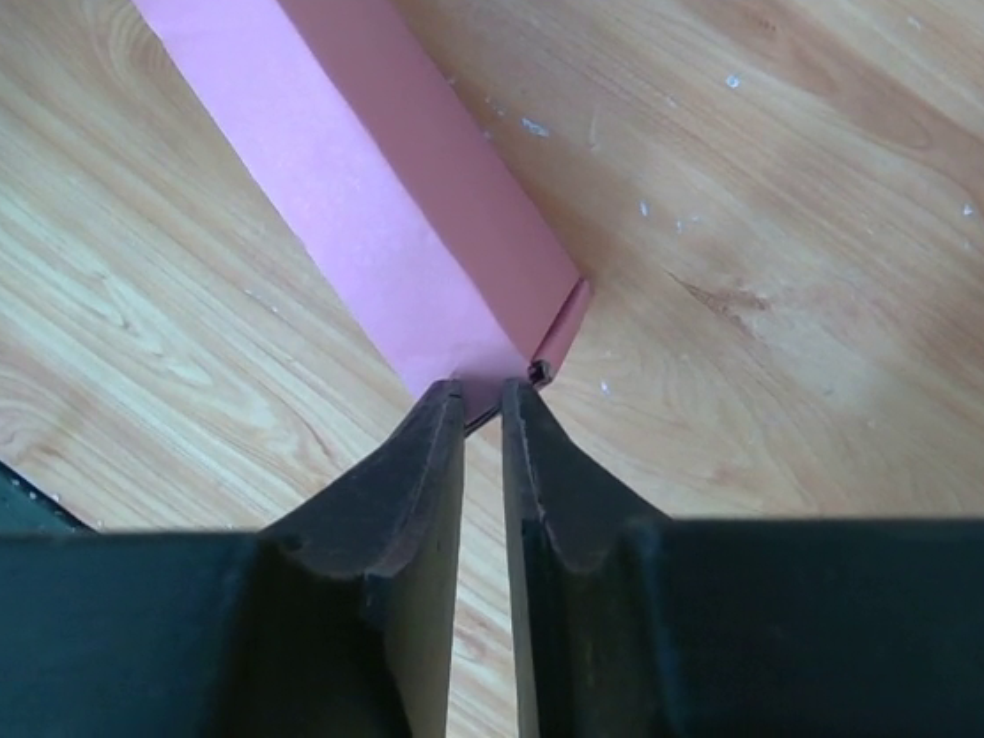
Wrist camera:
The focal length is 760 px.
### For alignment with the paper box at [351, 128], would you move the gripper left or right?
left

### Camera distance of the paper box at [351, 128]? Measure in cm.
~14.0 centimetres

